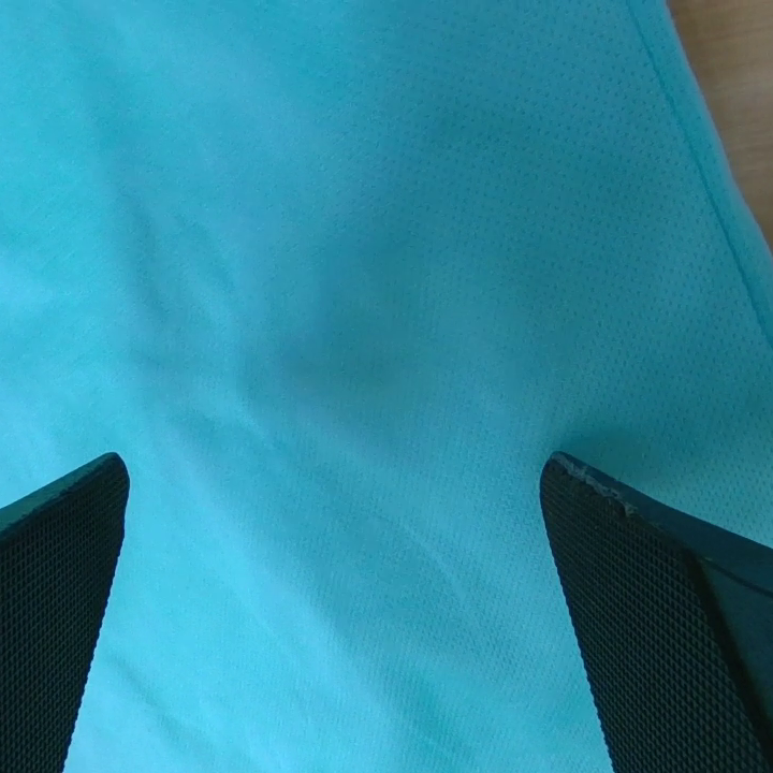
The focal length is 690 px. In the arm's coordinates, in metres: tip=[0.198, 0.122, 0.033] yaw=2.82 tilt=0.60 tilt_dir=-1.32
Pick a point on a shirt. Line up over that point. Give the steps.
Shirt: pixel (228, 242)
Spot straight below the gripper: (367, 427)
Gap right in the picture ≈ -0.036 m
Gap up in the picture ≈ 0.042 m
Picture right, in the arm's axes = (cos(yaw), sin(yaw)) = (cos(2.82), sin(2.82)) = (-0.949, 0.316)
Picture up, in the arm's axes = (-sin(yaw), cos(yaw)) = (-0.316, -0.949)
Move = gap right × picture right + gap up × picture up = -0.036 × (-0.949, 0.316) + 0.042 × (-0.316, -0.949) = (0.021, -0.051) m
New position = tip + move = (0.198, 0.122) + (0.021, -0.051) = (0.219, 0.071) m
Distance to move = √(0.021² + (-0.051)²) = 0.055 m
Lined up to begin with (within 0.02 m)? 0.055 ≥ 0.02, so no
